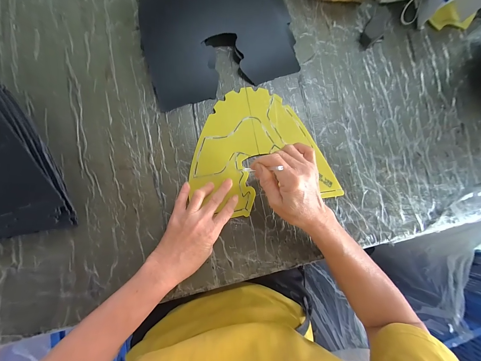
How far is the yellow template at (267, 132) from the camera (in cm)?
35.8
